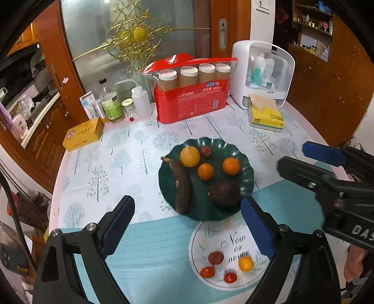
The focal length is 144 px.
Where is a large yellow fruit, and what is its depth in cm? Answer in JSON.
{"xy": [190, 156], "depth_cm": 35.8}
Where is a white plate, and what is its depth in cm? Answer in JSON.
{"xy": [199, 240], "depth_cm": 27.7}
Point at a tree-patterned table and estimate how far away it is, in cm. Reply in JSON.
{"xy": [116, 149], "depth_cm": 45.3}
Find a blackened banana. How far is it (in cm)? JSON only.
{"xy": [181, 187], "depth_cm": 32.1}
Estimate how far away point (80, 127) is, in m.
0.483
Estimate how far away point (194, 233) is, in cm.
28.8
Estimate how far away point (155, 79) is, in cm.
36.4
